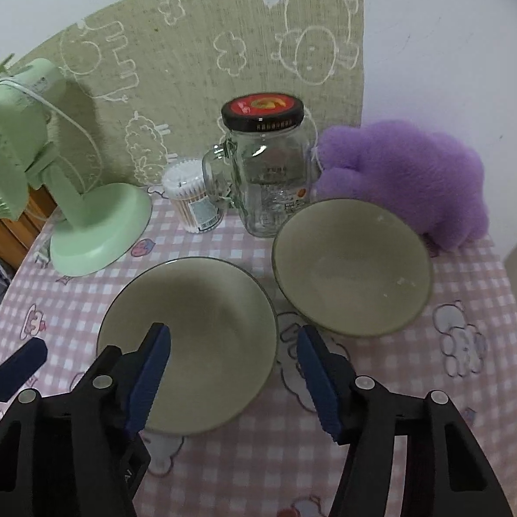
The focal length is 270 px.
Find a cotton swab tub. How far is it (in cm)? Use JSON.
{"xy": [192, 196], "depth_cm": 27.1}
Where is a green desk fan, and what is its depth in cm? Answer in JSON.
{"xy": [17, 181], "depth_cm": 17.6}
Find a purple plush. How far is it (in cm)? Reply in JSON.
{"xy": [405, 177], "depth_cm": 21.5}
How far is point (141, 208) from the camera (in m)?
0.342
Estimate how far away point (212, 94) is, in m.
0.272
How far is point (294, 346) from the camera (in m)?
0.216
